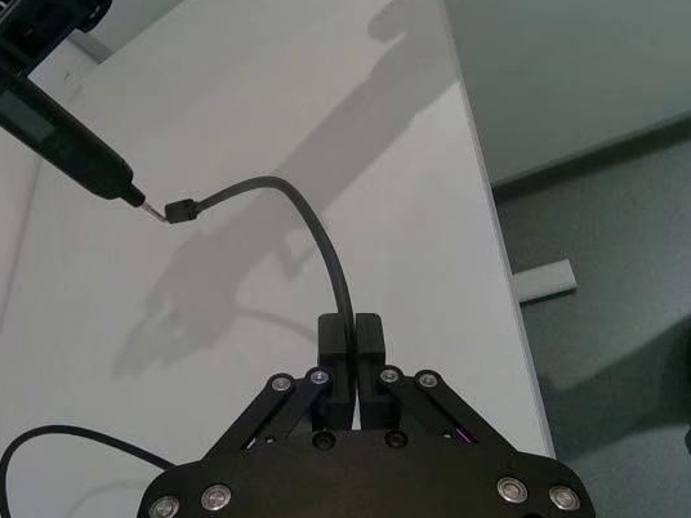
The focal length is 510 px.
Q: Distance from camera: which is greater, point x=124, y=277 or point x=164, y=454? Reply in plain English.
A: That's point x=124, y=277.
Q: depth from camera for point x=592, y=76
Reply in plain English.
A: Roughly 0.968 m.
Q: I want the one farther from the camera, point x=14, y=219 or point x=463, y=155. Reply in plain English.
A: Farther: point x=14, y=219
